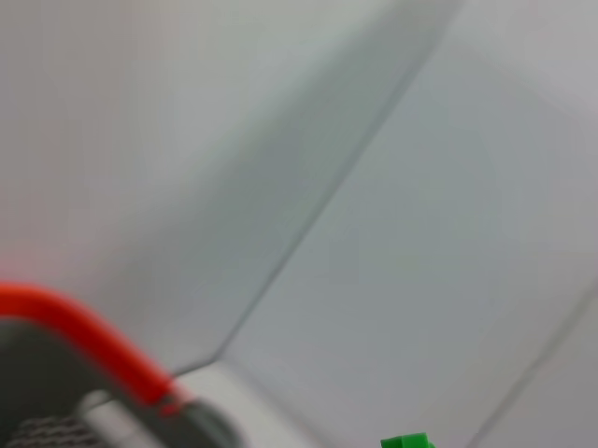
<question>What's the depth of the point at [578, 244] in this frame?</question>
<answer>787 millimetres</answer>
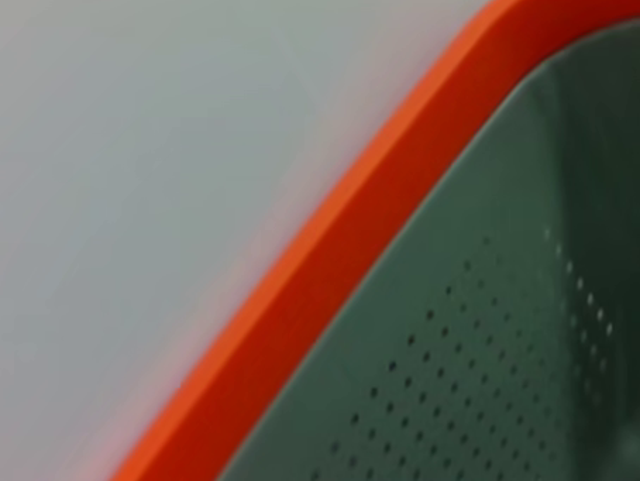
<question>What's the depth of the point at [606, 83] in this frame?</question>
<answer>263 millimetres</answer>
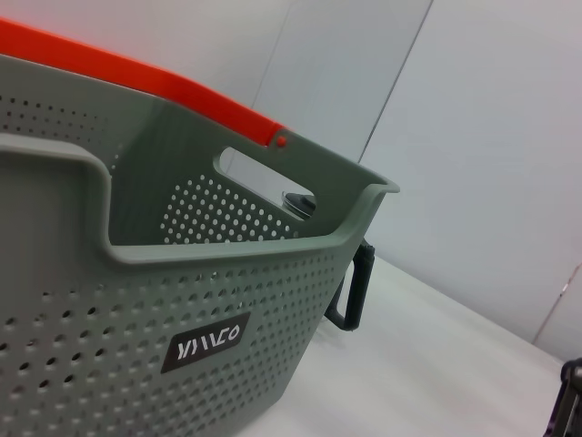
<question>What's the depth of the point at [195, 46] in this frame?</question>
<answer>581 millimetres</answer>
